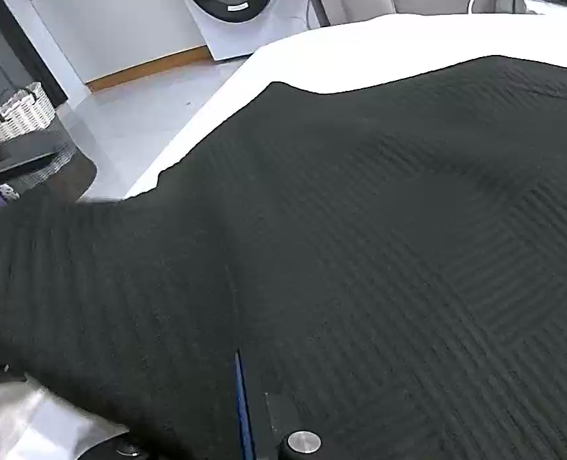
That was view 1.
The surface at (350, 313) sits 0.193 metres from the camera.
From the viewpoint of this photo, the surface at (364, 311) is 0.191 metres away.
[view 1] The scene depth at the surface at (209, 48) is 2.189 metres.
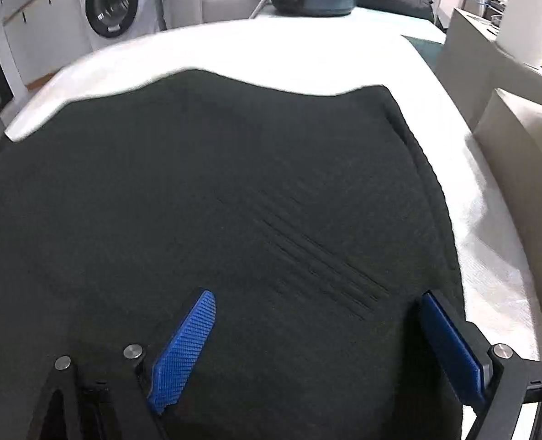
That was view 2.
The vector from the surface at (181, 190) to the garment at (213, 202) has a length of 0.026 metres.
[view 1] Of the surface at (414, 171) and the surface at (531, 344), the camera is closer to the surface at (531, 344).
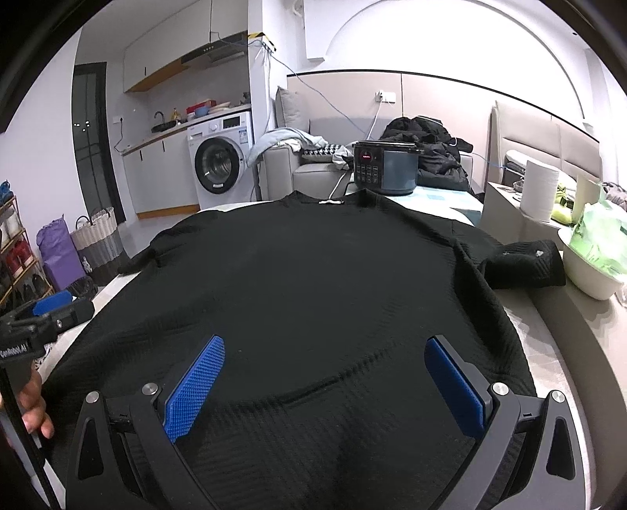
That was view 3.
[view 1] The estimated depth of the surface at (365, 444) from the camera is 0.145 metres.
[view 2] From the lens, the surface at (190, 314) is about 0.098 metres away.
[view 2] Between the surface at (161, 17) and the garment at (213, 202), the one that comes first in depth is the garment at (213, 202).
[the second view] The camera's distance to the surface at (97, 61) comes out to 0.458 metres.
